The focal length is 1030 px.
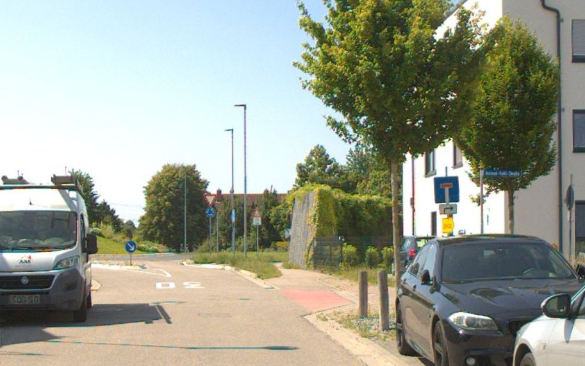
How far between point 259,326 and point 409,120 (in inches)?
165

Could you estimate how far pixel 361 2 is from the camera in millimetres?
17470

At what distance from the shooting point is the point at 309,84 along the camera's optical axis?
686 inches

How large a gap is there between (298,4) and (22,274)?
260 inches

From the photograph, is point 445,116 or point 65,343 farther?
point 445,116

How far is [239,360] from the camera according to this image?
41.8ft

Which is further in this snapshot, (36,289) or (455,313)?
(36,289)

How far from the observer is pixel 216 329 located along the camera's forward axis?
17155 mm

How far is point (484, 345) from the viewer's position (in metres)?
9.79

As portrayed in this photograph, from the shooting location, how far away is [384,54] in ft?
54.4

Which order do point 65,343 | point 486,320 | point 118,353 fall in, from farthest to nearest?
point 65,343 → point 118,353 → point 486,320

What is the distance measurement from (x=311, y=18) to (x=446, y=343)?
9.27 meters

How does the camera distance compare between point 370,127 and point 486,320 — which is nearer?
point 486,320

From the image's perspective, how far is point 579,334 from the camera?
261 inches

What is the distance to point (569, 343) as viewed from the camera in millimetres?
6673

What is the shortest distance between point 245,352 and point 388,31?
21.0 ft

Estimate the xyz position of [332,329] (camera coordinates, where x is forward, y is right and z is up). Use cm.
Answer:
(1758, 68, -237)

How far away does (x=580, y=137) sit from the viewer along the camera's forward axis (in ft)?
130

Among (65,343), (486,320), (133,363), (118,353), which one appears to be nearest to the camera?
(486,320)

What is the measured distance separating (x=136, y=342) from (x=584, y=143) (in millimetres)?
23393

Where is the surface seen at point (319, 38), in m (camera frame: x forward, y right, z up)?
(17.56, 0.45, 2.31)

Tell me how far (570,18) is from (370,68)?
797 inches

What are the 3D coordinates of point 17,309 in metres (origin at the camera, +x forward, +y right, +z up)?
(17.97, -4.82, -2.11)
